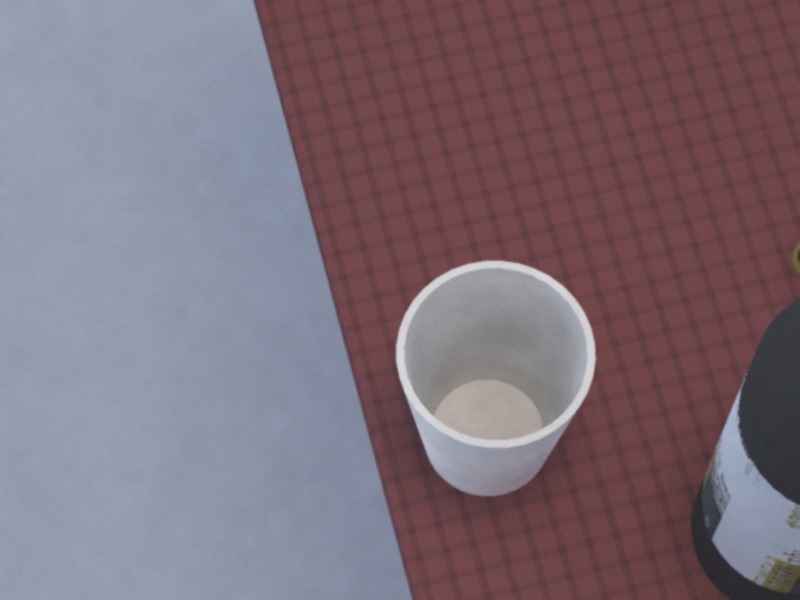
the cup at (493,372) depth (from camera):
99.4 cm
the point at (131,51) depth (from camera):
195.8 cm
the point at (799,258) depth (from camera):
101.6 cm
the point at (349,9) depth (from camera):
107.1 cm
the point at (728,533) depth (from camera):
90.9 cm
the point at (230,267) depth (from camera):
188.6 cm
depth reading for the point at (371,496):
181.5 cm
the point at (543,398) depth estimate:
98.2 cm
